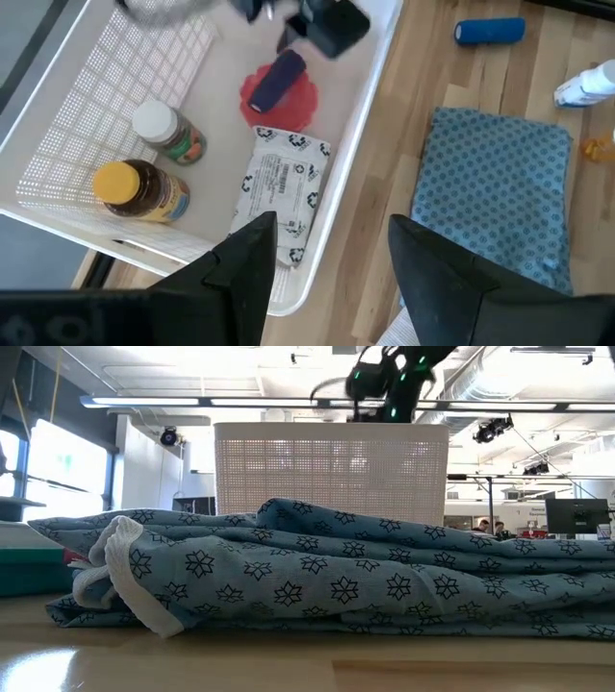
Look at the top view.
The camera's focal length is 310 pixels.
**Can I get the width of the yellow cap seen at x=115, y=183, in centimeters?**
roughly 4.8 cm

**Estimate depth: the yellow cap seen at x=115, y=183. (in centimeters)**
Depth: 34.5 cm.

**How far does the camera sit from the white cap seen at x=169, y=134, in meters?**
Close to 0.388 m.

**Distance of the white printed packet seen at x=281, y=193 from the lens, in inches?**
16.8 in.

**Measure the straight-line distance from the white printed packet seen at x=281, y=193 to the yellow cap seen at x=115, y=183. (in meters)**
Around 0.197 m.

